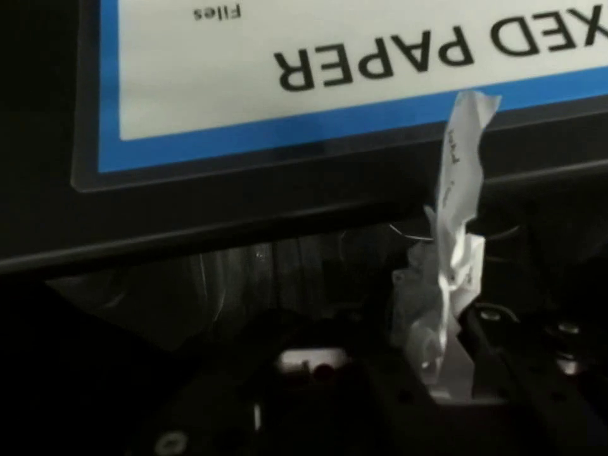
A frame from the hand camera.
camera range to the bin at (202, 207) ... 14.2 centimetres
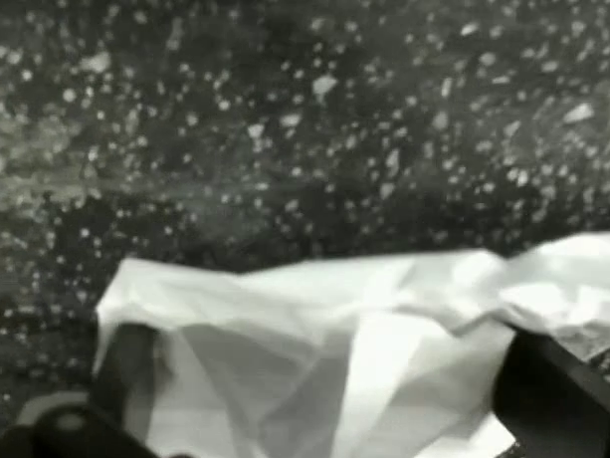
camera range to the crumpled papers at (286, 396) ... 15.2 centimetres
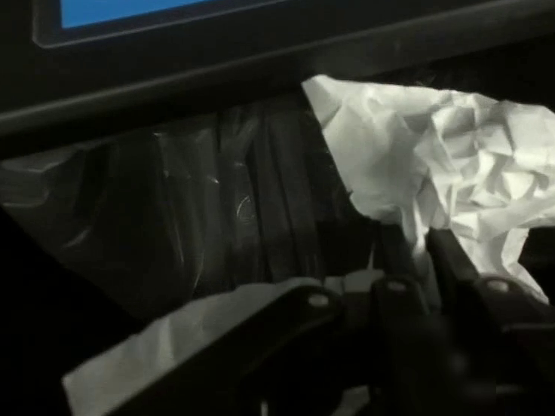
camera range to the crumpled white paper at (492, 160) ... 16.1 centimetres
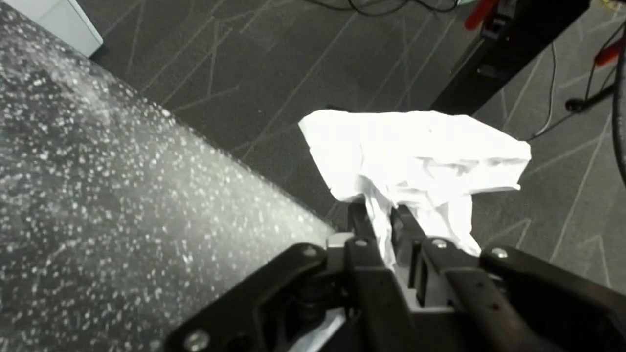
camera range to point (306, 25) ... 126.9 centimetres
